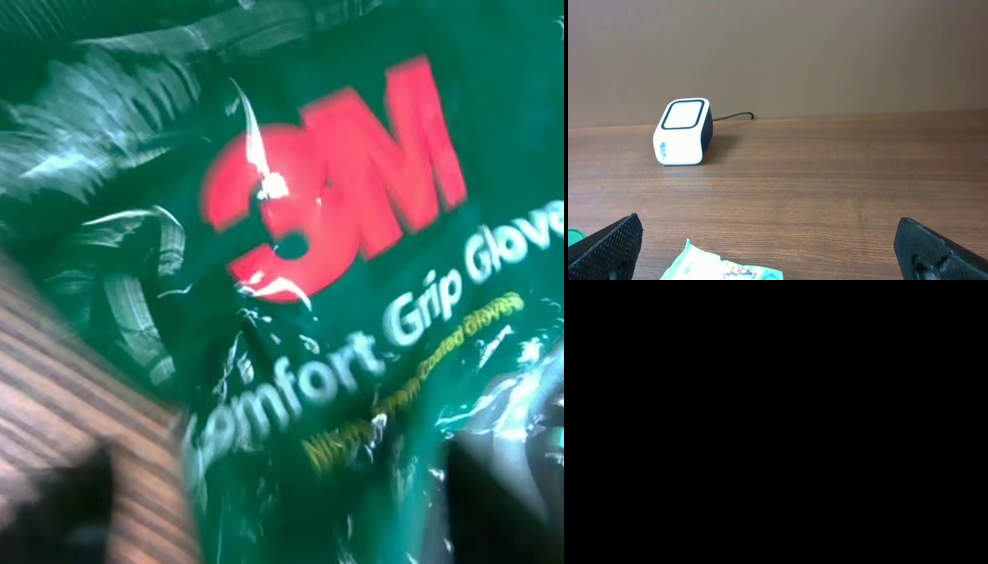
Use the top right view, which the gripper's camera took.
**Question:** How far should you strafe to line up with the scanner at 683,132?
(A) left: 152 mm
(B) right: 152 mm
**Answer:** A

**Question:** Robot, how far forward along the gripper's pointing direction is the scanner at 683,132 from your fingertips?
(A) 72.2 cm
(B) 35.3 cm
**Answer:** B

